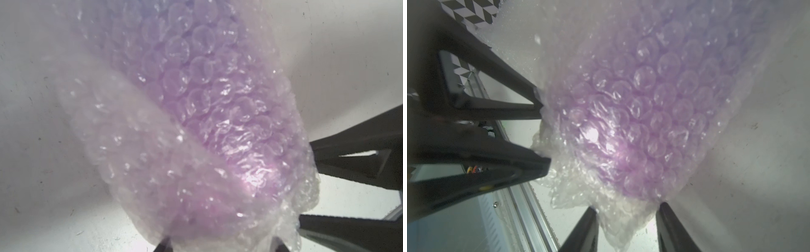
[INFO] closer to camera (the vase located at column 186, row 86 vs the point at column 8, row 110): The vase located at column 186, row 86
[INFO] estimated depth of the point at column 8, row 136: 14.1 cm
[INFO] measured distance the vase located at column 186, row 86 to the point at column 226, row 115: 1.8 cm
